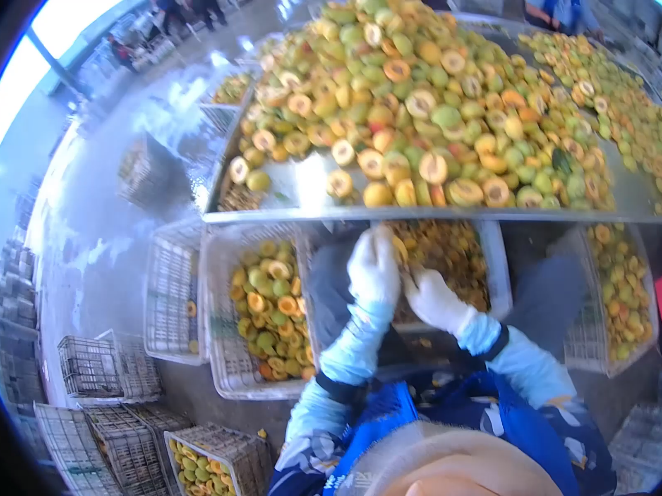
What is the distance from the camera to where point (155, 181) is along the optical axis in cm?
129.4

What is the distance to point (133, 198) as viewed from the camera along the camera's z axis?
50.35 inches

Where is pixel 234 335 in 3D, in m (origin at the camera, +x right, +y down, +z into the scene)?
(-0.334, 0.298, 0.792)

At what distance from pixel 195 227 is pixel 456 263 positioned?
35.74 inches

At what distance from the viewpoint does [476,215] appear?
0.437 m

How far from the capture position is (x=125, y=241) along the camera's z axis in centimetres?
125.7

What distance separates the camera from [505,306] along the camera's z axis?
507 millimetres

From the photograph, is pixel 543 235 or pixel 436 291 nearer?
pixel 436 291

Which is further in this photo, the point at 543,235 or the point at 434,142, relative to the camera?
the point at 543,235

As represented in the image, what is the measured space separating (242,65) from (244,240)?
1185mm

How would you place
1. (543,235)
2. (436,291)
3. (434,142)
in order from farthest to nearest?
(543,235)
(434,142)
(436,291)

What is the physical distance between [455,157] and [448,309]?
33.2cm

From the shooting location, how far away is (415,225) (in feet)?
2.625

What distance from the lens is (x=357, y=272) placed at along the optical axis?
0.356 m

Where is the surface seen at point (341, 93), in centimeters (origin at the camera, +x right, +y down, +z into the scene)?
(1.8, -36.9, 52.6)

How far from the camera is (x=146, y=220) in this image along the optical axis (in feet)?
4.223

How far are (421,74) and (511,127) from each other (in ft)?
0.809

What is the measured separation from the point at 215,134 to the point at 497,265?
161.0 centimetres

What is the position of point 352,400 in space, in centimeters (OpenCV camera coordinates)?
(2.7, 23.4, 33.9)

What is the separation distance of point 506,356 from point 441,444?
0.598ft

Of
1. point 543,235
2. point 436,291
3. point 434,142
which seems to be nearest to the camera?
point 436,291

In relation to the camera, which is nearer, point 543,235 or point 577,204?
point 577,204

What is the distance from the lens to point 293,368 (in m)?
0.797
